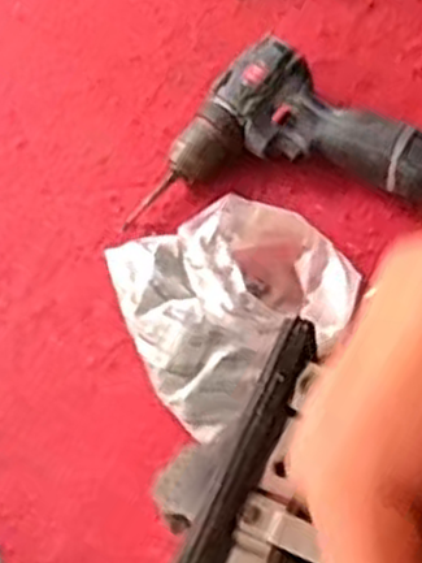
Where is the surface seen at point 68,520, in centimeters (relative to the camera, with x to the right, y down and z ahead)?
(-9.7, 16.3, 68.4)

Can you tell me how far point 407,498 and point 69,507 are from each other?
1.707ft

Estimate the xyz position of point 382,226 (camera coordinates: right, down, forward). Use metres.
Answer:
(0.135, -0.043, 0.770)

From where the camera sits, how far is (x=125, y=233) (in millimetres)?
790

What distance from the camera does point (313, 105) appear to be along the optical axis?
0.787 m

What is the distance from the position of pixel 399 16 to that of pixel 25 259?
39.0 centimetres

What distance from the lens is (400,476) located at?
20.1 centimetres

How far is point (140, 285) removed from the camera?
0.732 m

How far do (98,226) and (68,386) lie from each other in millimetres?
137

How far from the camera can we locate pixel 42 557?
0.675 meters

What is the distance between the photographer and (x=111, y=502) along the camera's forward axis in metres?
0.699

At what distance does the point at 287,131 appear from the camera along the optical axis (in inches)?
30.97

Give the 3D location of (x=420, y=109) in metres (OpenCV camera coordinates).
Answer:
(0.178, -0.146, 0.829)

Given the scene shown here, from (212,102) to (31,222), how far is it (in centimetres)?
17.6

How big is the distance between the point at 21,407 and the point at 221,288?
0.585 ft

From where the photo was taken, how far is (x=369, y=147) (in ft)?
2.500

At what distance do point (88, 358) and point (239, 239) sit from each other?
14.4 cm

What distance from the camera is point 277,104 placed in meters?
0.784
